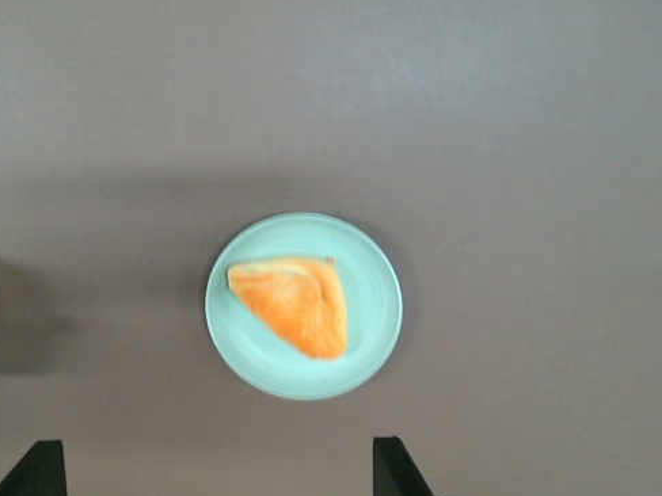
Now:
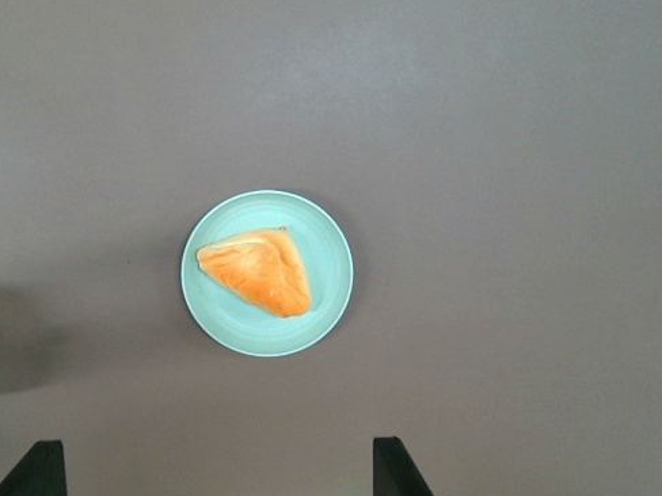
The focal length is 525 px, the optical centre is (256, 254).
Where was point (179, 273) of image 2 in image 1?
[205, 285]
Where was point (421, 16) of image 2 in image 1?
[546, 42]
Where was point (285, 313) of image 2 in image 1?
[314, 354]
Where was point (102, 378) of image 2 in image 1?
[102, 379]
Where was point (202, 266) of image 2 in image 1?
[232, 286]
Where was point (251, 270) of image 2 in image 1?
[286, 304]
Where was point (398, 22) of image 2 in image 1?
[516, 44]
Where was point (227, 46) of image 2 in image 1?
[306, 39]
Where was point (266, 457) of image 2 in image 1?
[263, 495]
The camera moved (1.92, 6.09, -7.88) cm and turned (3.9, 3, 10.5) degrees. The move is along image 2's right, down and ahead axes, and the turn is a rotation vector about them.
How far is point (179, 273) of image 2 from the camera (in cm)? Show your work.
In image 1: (205, 285)
Lens distortion: small
Without the rotation = (205, 285) rotated by (-3.9, -3, -10.5) degrees = (187, 333)
Disparity in y = 333 - 273 = 60 px
Pixels from centre = 333 - 254 = 79 px
Depth = (focal length · move down - pixels from centre · move ahead) / disparity = (525 · 6.09 - 79 · (-7.88)) / 60 = (3197.25 - (-622.52)) / 60 = 3819.77 / 60 = 63.7 cm
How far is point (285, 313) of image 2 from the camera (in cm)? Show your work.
In image 1: (314, 354)
Lens distortion: small
Without the rotation = (314, 354) rotated by (-3.9, -3, -10.5) degrees = (308, 381)
Disparity in y = 381 - 313 = 68 px
Pixels from centre = 381 - 254 = 127 px
Depth = (focal length · move down - pixels from centre · move ahead) / disparity = (525 · 6.09 - 127 · (-7.88)) / 68 = (3197.25 - (-1000.76)) / 68 = 4198.01 / 68 = 61.7 cm
